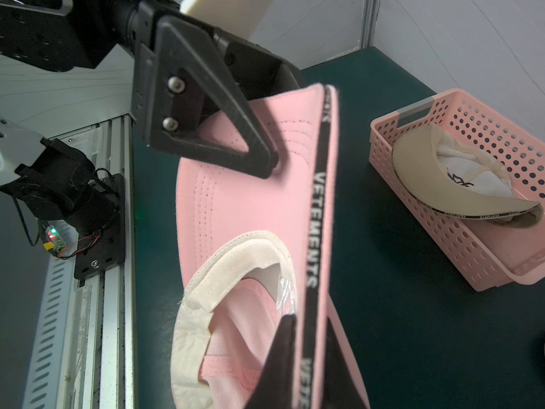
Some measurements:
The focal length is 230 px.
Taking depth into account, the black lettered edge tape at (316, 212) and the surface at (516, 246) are 18 inches apart.
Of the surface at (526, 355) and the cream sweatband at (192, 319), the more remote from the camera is the surface at (526, 355).
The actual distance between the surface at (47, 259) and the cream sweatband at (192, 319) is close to 17 inches.
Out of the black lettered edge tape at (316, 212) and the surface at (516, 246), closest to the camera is the black lettered edge tape at (316, 212).
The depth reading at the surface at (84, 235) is 17 inches.
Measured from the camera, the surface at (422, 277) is 13 inches away.
